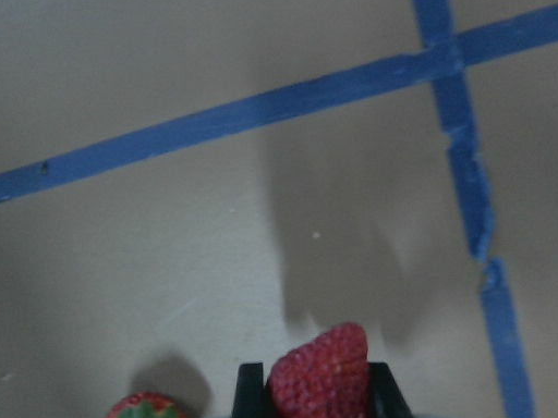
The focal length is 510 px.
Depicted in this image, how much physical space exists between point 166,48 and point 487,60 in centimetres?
9.8

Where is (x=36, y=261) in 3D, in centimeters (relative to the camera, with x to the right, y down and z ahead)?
(-9.1, 2.0, 18.9)

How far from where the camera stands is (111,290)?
18.6 cm

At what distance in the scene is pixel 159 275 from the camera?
0.593ft

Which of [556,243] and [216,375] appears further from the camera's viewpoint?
[216,375]

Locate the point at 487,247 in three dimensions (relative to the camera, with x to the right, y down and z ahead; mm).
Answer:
(65, 12, 159)

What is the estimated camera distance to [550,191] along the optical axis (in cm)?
15.2

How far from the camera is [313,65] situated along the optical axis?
15.5 centimetres

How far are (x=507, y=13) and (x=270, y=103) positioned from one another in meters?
0.07

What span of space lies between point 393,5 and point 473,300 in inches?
3.74

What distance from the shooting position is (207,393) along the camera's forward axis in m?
0.19

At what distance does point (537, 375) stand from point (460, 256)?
4.8 cm

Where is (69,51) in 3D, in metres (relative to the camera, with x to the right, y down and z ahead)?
(-0.070, -0.052, 0.167)

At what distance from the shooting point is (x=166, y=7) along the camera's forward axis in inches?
6.25

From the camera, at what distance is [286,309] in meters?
0.17

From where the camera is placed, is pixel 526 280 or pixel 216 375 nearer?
pixel 526 280

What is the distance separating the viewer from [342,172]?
161mm

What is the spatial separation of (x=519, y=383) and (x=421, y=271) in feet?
0.17

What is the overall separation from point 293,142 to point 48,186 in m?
0.09

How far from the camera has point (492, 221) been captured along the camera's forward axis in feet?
0.52

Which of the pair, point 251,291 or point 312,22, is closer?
point 312,22
